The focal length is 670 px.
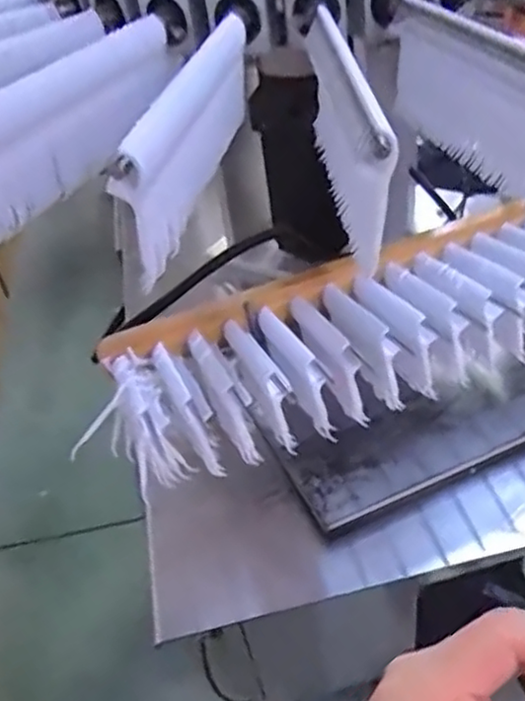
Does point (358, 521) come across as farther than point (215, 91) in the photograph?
Yes

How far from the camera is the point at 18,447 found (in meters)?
1.893

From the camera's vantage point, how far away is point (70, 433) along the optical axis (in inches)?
74.69

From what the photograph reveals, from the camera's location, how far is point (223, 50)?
417mm

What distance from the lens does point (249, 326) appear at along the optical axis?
0.523m

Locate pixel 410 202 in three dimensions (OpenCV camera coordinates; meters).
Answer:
(0.176, -0.175, 0.789)

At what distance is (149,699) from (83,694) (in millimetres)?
170

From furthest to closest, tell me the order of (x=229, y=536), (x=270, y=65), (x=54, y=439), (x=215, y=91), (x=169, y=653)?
1. (x=54, y=439)
2. (x=169, y=653)
3. (x=229, y=536)
4. (x=270, y=65)
5. (x=215, y=91)

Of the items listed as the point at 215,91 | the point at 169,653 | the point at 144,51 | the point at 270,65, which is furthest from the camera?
the point at 169,653

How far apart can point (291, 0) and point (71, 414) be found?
165.0cm

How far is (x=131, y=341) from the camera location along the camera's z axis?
1.643 ft

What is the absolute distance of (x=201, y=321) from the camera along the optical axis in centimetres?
50.8

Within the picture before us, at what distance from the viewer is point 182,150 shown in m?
0.349

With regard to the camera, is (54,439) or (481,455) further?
(54,439)

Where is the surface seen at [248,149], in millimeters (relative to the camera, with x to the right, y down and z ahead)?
(-14, -213, 722)

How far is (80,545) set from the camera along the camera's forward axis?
5.687 ft

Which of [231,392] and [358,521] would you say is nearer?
[231,392]

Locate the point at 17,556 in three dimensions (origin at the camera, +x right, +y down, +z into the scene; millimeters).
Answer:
(-616, 522, 1728)

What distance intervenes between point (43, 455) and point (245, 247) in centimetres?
134.5

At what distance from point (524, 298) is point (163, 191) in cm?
28.4

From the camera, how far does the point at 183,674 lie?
4.609 feet

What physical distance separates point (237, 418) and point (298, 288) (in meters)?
0.129

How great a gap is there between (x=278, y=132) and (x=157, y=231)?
0.438 m
